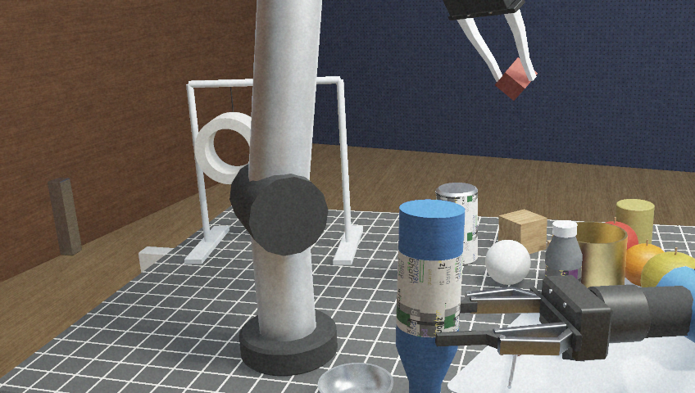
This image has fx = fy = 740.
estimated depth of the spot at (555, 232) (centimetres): 94.7
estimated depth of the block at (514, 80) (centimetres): 94.0
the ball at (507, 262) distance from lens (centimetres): 107.1
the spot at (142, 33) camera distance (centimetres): 363.1
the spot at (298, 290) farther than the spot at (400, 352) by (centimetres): 18.6
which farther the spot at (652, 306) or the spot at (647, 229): spot at (647, 229)
